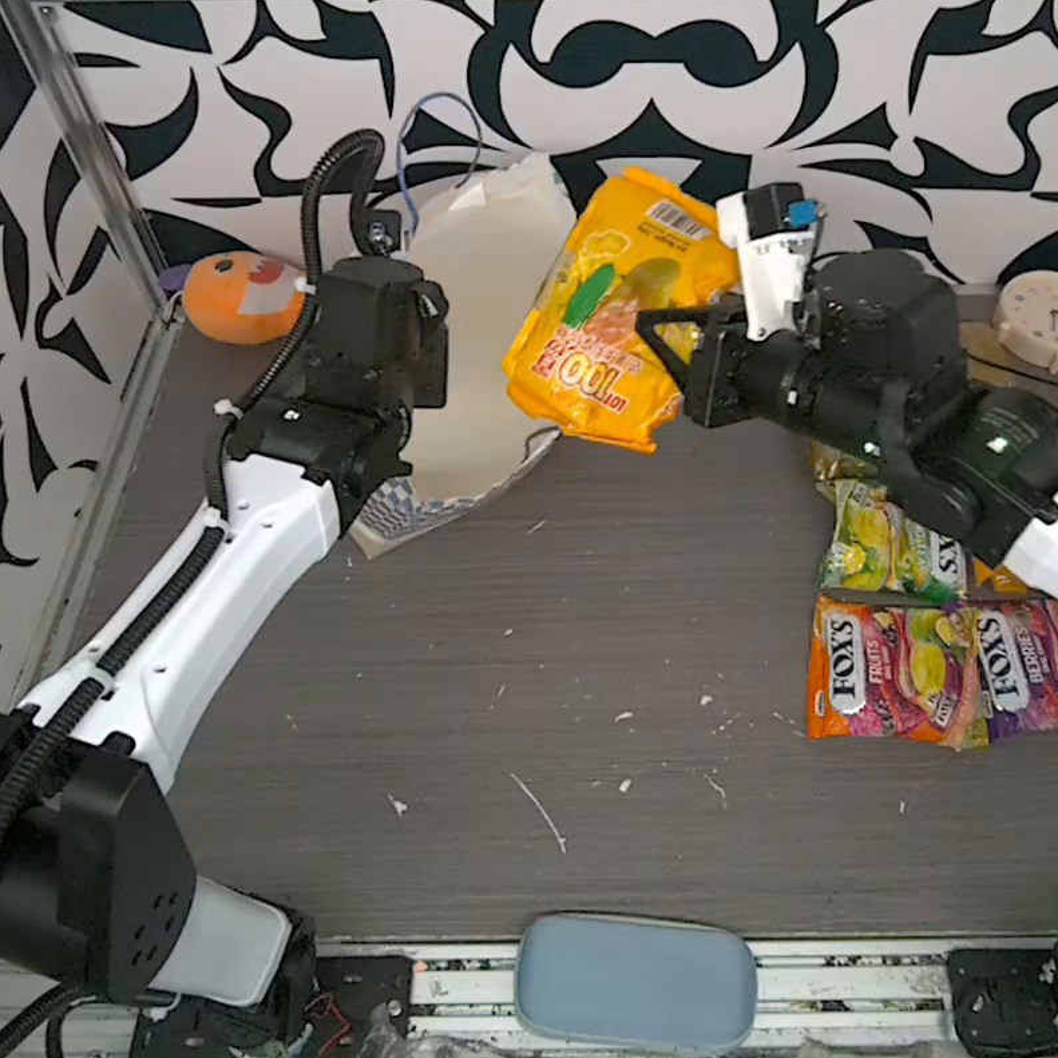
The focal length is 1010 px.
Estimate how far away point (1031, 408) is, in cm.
52.3
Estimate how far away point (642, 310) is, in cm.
68.8
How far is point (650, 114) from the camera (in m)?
1.10
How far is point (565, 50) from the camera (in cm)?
103.4
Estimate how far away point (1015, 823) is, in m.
0.84
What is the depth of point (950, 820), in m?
0.84
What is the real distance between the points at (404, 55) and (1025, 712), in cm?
86.2
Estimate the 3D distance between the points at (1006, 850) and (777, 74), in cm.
76.0
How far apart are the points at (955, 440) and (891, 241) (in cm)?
76.4
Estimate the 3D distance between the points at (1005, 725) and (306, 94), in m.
0.91
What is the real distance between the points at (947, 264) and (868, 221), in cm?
12.8
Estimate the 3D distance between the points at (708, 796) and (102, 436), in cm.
79.5
